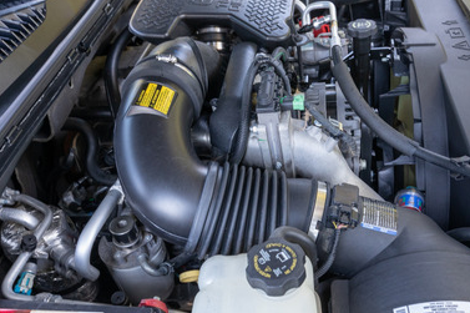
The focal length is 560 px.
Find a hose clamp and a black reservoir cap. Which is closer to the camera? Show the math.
Hose clamp: at (318, 210), depth ≈ 88.2 cm
Black reservoir cap: at (276, 266), depth ≈ 75.7 cm
Compare the depths: 75.7 < 88.2
Closer: black reservoir cap
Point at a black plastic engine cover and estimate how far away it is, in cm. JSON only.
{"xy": [213, 10], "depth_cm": 122.0}
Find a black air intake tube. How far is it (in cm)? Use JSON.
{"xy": [186, 177], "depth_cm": 86.6}
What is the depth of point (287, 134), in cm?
102.1
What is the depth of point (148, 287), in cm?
94.2
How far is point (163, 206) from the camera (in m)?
0.85
